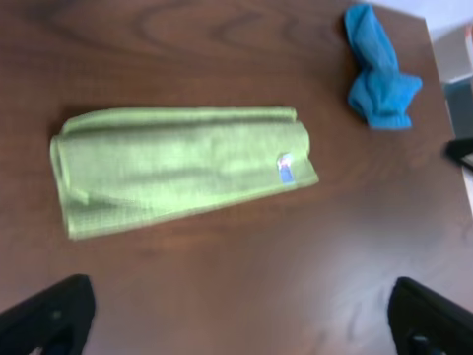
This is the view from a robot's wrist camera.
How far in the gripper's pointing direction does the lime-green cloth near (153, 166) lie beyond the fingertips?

20.6 centimetres

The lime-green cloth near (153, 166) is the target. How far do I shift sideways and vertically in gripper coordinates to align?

Left by 8.0 centimetres, down by 5.1 centimetres

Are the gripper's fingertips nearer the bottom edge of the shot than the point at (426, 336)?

No

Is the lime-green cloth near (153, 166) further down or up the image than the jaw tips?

Up

